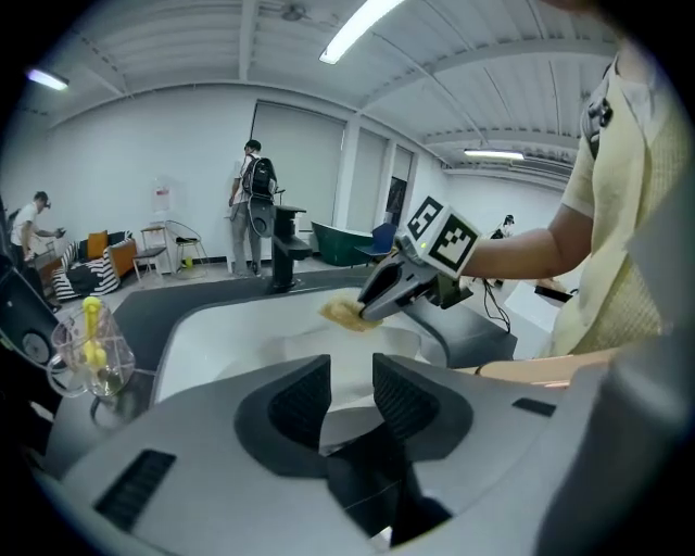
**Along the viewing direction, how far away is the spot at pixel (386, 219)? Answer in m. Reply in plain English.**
The range from the camera to the spot at pixel (386, 219) is 3.806 m.

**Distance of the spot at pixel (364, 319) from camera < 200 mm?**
Nope.

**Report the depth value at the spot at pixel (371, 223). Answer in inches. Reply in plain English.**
The spot at pixel (371, 223) lies at roughly 138.3 in from the camera.

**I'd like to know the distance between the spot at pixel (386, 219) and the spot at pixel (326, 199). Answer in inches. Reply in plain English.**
A string stretched from the spot at pixel (386, 219) to the spot at pixel (326, 199) would measure 63.4 in.

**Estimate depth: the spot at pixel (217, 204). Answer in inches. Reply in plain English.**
The depth of the spot at pixel (217, 204) is 73.6 in.

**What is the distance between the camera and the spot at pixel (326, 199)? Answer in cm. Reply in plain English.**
From the lens, the spot at pixel (326, 199) is about 286.7 cm away.

